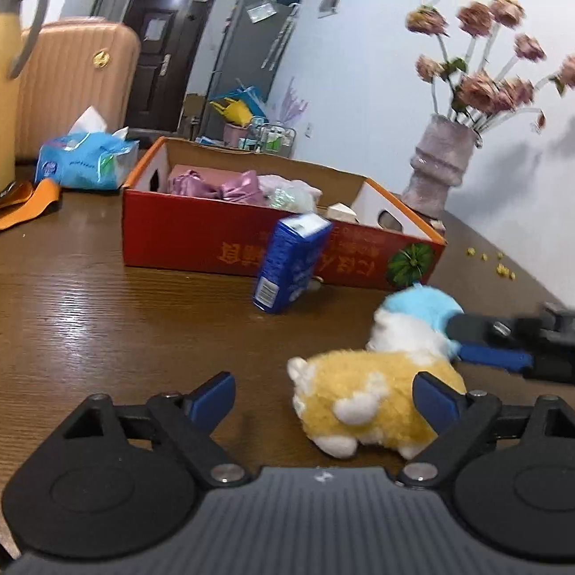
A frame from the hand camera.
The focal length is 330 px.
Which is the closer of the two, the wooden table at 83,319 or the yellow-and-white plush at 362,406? the yellow-and-white plush
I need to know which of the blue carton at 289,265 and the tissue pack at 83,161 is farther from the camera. Farther: the tissue pack
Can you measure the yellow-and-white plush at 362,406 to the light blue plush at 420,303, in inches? Somewhere around 6.3 in.
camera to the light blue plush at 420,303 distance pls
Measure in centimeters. The depth is 29.3 cm.
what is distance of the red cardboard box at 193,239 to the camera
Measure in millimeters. I'd estimate 256 mm.
